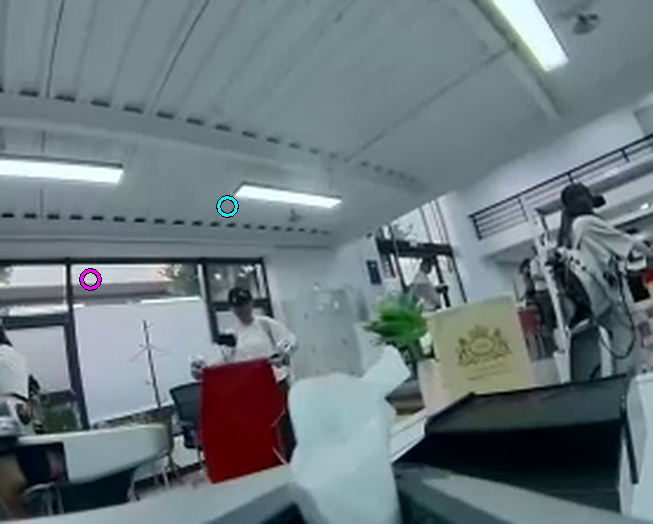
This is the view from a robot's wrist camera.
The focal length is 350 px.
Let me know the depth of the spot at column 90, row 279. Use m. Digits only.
3.95
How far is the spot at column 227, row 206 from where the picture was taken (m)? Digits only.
4.37
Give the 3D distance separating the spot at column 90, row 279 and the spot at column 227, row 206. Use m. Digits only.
1.92
